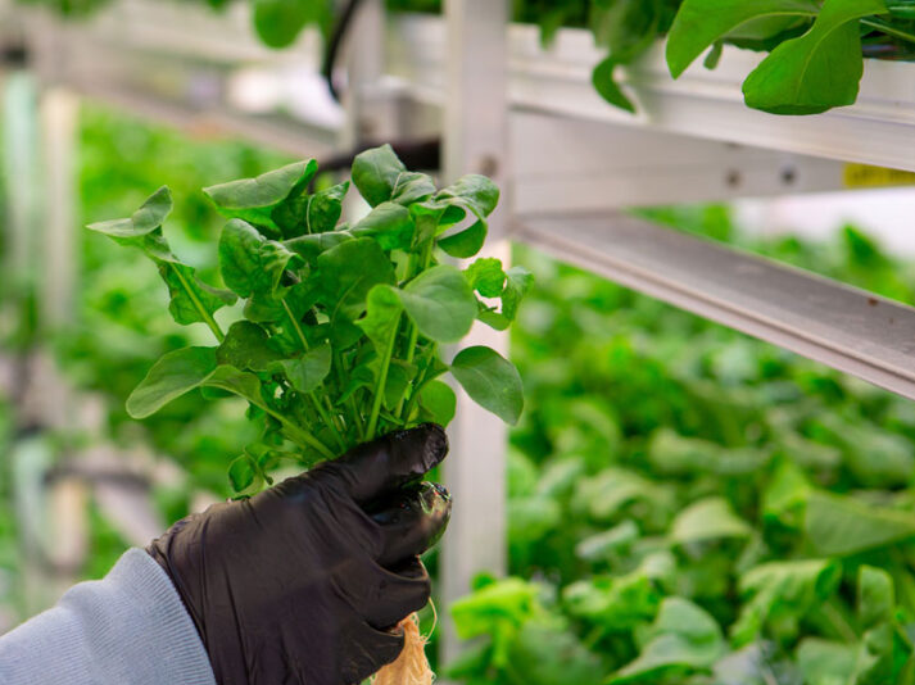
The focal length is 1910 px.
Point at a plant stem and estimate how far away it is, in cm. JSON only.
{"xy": [312, 397], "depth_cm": 74.2}
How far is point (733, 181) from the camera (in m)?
0.941
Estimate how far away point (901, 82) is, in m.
0.680
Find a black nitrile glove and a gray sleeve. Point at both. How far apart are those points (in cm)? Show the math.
Black nitrile glove: pixel (311, 574), depth ≈ 74.4 cm
Gray sleeve: pixel (87, 683), depth ≈ 74.6 cm
Gap across the image ≈ 9.7 cm
Depth gap = 74.6 − 74.4 = 0.2 cm
Distance = √(gap across the image² + depth gap²) = √(9.7² + 0.2²) = 9.7 cm
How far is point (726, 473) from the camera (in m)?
0.974
